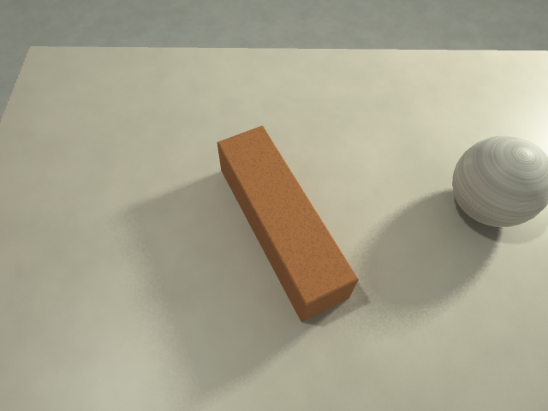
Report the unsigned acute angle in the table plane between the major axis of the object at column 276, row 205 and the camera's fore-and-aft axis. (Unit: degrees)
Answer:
28
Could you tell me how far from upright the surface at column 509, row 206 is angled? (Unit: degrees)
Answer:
24
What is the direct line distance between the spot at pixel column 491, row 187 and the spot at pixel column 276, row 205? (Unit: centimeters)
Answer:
12.4
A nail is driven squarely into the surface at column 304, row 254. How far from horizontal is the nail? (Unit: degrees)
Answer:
90
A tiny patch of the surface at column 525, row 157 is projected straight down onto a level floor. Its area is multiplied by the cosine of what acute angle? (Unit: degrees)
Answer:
7
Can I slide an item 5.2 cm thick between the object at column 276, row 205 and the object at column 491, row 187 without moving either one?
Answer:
yes
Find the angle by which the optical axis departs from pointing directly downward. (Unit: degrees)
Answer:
30
